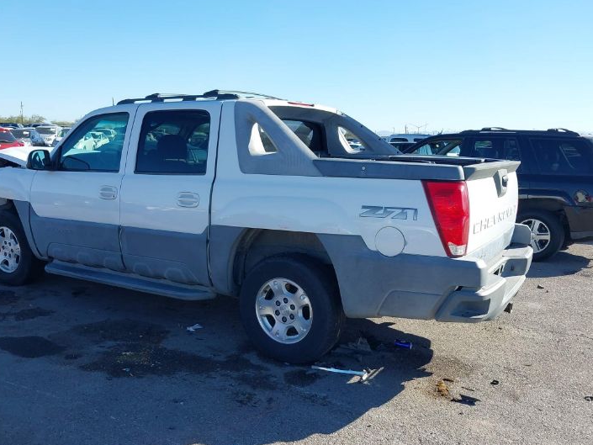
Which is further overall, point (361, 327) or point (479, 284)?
point (361, 327)

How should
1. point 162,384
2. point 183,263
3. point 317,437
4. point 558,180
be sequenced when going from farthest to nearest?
point 558,180 > point 183,263 > point 162,384 > point 317,437

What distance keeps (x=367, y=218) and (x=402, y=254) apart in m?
0.36

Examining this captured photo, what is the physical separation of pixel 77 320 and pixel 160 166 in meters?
1.71

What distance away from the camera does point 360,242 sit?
4.44m

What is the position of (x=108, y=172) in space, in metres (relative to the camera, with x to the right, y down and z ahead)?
(-1.81, -0.49, 5.88)

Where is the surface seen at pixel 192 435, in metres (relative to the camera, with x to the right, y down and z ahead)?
(-0.64, 1.31, 3.74)

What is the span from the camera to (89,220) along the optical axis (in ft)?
19.5

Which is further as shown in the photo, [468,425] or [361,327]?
[361,327]

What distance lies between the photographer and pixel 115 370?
4666 mm

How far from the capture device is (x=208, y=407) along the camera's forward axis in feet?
13.5

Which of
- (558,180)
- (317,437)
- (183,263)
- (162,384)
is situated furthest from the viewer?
(558,180)

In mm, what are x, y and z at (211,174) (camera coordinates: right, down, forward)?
(-715, -403, 5155)

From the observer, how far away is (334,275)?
4.83 meters

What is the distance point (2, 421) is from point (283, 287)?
85.5 inches

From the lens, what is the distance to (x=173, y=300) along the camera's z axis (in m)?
6.59

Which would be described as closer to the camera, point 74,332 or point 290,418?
point 290,418

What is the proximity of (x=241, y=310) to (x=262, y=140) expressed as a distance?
142cm

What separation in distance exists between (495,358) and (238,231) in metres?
2.42

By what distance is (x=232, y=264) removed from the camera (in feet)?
16.8

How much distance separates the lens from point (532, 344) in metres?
5.57

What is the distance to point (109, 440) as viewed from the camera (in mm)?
3637

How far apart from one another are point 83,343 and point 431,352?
300cm
